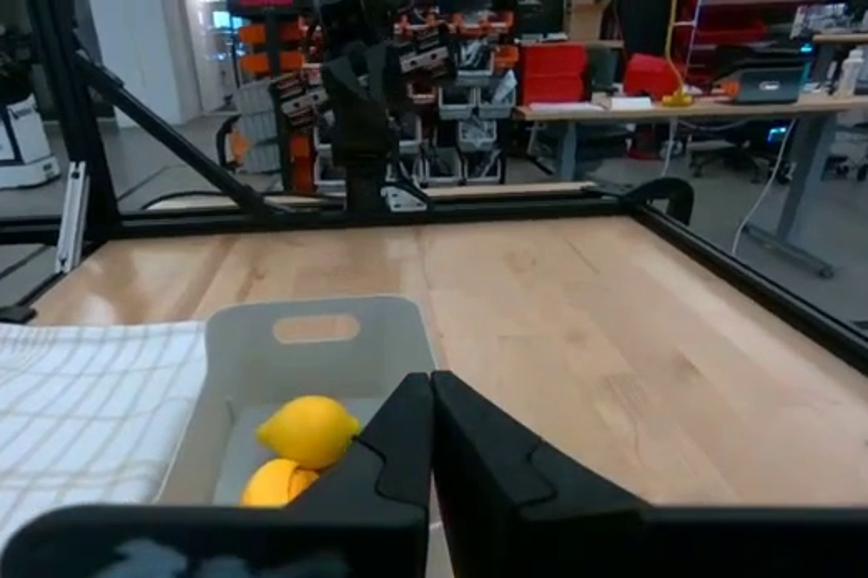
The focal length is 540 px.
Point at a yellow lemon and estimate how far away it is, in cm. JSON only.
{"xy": [311, 429], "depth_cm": 28.7}
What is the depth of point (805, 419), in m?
0.339
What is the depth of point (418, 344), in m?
0.322
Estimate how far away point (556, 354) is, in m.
0.420
